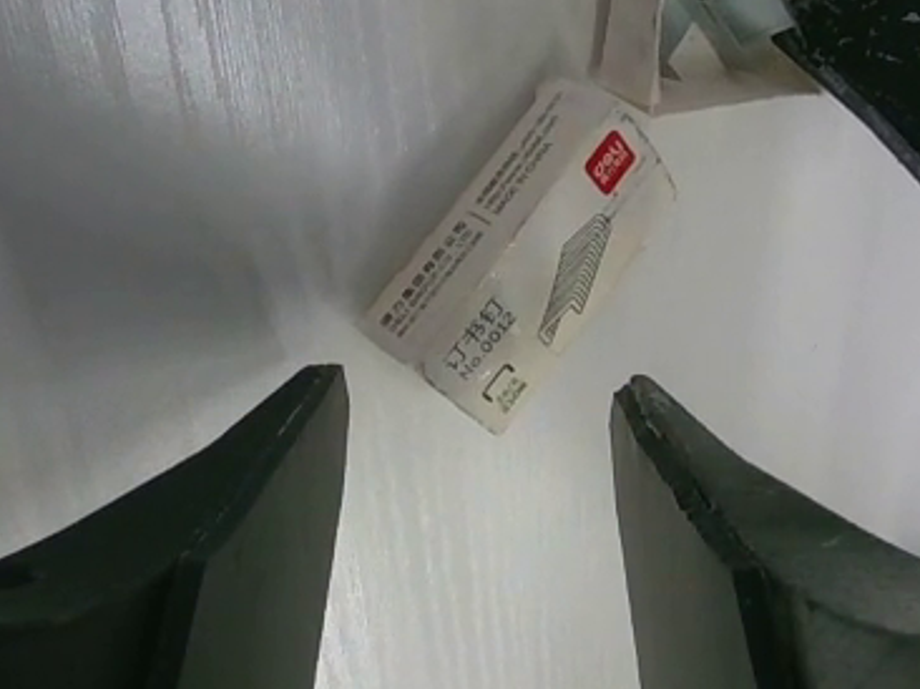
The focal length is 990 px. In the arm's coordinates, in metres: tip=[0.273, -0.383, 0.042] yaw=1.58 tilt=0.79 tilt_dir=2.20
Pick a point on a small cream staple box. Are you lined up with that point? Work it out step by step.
Small cream staple box: at (531, 252)
Going straight down, the gripper lands at: (443, 379)
Offset right in the picture ≈ 0.017 m
Offset up in the picture ≈ 0.018 m
Picture right, in the arm's axes = (cos(yaw), sin(yaw)) = (cos(1.58), sin(1.58)) = (-0.009, 1.000)
Picture up, in the arm's axes = (-sin(yaw), cos(yaw)) = (-1.000, -0.009)
Move = offset right × picture right + offset up × picture up = 0.017 × (-0.009, 1.000) + 0.018 × (-1.000, -0.009) = (-0.018, 0.017) m
New position = tip + move = (0.273, -0.383) + (-0.018, 0.017) = (0.255, -0.366) m
Distance to move = √((-0.018)² + 0.017²) = 0.025 m
Lined up (within 0.02 m)? 0.025 ≥ 0.02, so no
